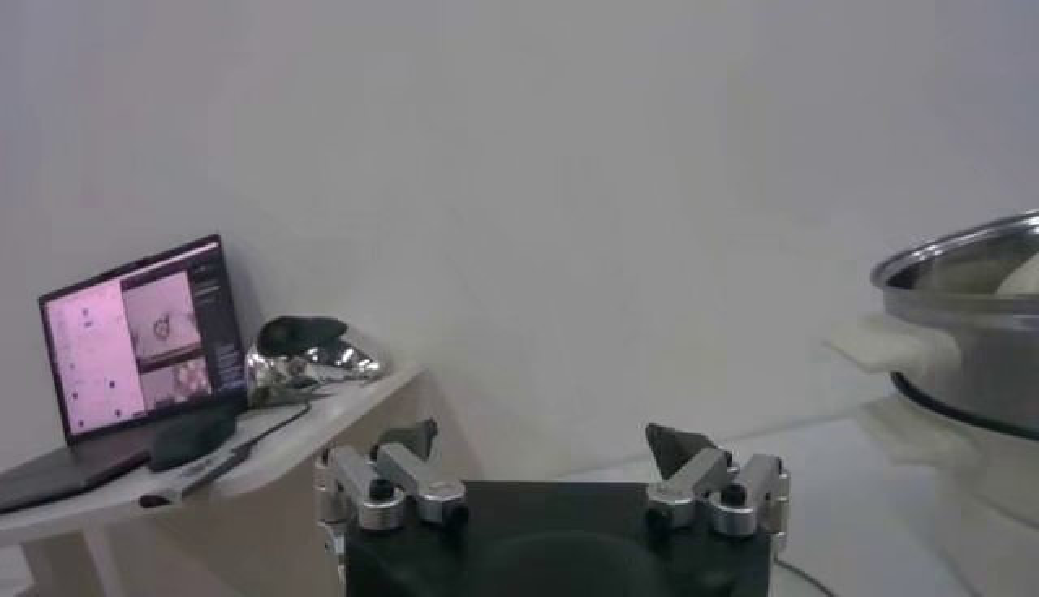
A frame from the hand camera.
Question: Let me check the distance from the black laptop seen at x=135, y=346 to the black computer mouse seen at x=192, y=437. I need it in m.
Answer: 0.39 m

